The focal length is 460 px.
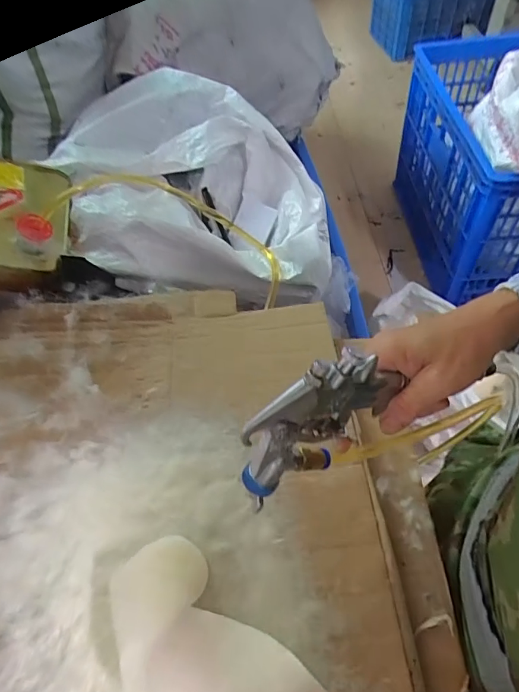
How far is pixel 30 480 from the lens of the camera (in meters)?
0.460

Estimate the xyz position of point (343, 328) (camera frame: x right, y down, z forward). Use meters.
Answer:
(0.167, -0.035, 0.918)

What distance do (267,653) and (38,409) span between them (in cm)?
33.2

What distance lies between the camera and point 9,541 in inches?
16.67

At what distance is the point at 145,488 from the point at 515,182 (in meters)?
1.086

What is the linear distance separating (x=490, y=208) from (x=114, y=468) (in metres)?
1.097

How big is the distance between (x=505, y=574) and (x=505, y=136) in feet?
3.496

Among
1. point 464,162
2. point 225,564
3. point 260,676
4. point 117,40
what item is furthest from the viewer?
point 464,162

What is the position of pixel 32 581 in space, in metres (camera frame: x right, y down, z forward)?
(-0.203, 0.210, 0.414)

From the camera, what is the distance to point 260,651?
36.0cm

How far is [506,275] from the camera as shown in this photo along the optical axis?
1.331m

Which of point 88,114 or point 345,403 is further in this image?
point 88,114

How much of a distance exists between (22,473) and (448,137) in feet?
4.549

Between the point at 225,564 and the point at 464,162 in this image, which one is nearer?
the point at 225,564

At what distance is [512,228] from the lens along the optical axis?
3.938 feet

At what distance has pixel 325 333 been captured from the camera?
570 millimetres

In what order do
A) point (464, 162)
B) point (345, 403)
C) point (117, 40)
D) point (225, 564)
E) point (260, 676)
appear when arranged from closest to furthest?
point (345, 403) < point (260, 676) < point (225, 564) < point (117, 40) < point (464, 162)

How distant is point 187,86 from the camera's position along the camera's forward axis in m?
0.764

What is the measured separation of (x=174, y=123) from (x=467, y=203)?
32.50 inches

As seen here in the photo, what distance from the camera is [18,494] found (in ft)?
1.485

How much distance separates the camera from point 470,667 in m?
0.395

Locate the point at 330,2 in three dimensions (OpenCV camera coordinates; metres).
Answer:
(0.223, -1.079, 1.454)

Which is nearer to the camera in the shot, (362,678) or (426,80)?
(362,678)
